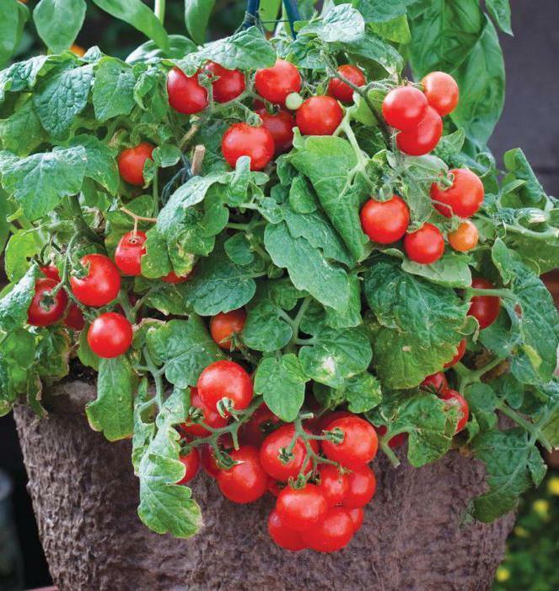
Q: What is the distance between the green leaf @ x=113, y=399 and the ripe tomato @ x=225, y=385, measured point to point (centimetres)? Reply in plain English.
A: Roughly 7.9 cm in a straight line.
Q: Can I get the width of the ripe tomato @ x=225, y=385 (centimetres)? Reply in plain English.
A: 2.8 cm or so.
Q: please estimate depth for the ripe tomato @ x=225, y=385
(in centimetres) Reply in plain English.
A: About 63.1 cm from the camera.
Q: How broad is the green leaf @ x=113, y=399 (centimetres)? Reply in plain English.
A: I'd say 2.3 cm.
